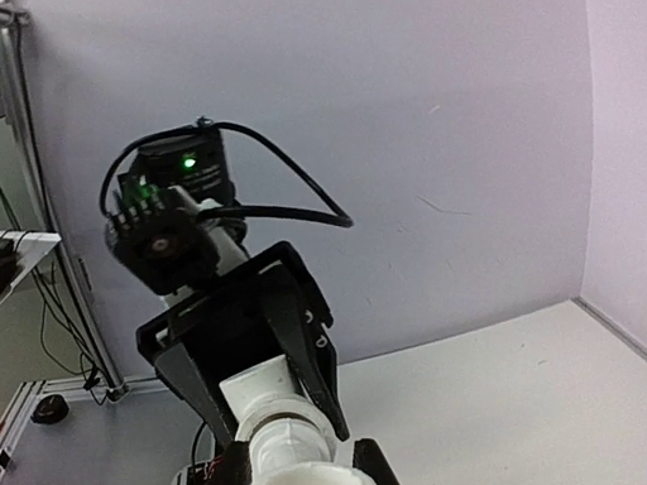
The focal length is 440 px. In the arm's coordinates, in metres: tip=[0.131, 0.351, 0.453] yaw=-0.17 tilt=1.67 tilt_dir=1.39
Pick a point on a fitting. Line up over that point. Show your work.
Fitting: at (257, 385)
Going straight down, the gripper lands at: (313, 455)
Offset right in the image ≈ -0.029 m
Offset up in the image ≈ 0.073 m
Image right, in the arm's axes = (cos(yaw), sin(yaw)) = (cos(-0.17), sin(-0.17)) = (0.986, -0.169)
Image up, in the arm's axes = (-sin(yaw), cos(yaw)) = (0.169, 0.986)
Move = offset right · image right + offset up · image up = -0.029 · (0.986, -0.169) + 0.073 · (0.169, 0.986) = (-0.016, 0.077) m
New position = tip + move = (0.131, 0.351) + (-0.016, 0.077) = (0.115, 0.428) m
Length of the move = √((-0.016)² + 0.077²) = 0.079 m
Lined up before moving (within 0.02 m)? 0.079 ≥ 0.02, so no
